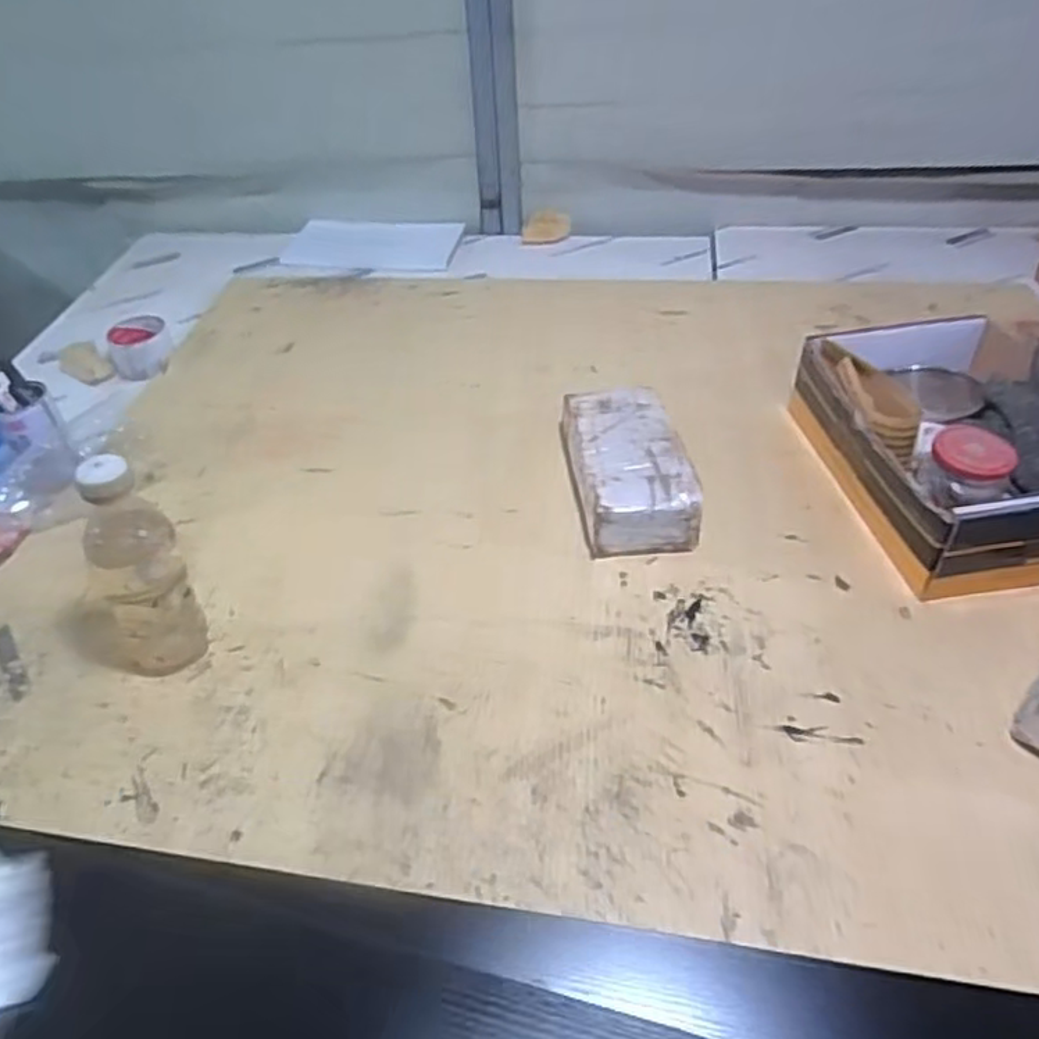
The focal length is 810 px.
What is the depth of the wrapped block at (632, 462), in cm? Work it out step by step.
Edges: (631, 387), (631, 555)
Physical size ≈ 17.5 cm
Apparent size = 555 - 387 = 168 px
Distance from the camera = focal length * physical size / apparent size = 810 * 17.5 / 168 = 84.4 cm
